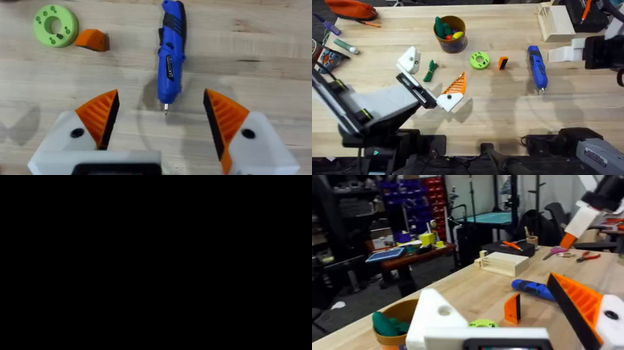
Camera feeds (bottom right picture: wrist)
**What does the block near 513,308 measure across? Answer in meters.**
0.043

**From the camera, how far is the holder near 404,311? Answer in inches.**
18.3

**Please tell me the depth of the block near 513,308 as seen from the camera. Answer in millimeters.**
458

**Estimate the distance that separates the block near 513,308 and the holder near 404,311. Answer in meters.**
0.282

